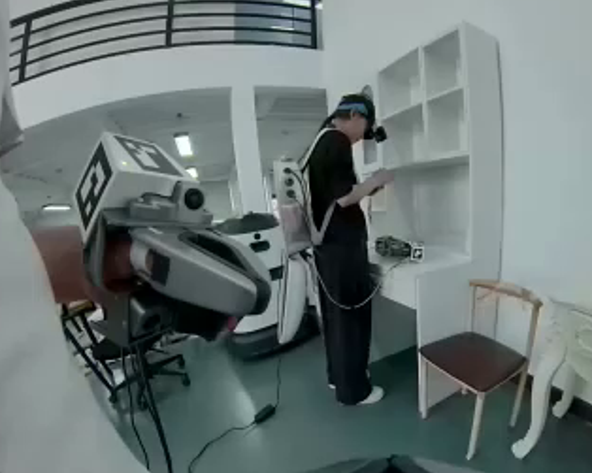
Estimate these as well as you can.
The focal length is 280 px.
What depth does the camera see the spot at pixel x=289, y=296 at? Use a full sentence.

Relative to the camera, the spot at pixel x=289, y=296 sits at a depth of 4.3 feet.

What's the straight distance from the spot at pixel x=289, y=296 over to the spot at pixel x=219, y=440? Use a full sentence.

Taking depth into account, the spot at pixel x=289, y=296 and the spot at pixel x=219, y=440 are 2.9 feet apart.

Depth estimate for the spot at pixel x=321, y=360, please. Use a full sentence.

Looking through the camera, the spot at pixel x=321, y=360 is about 6.2 feet away.

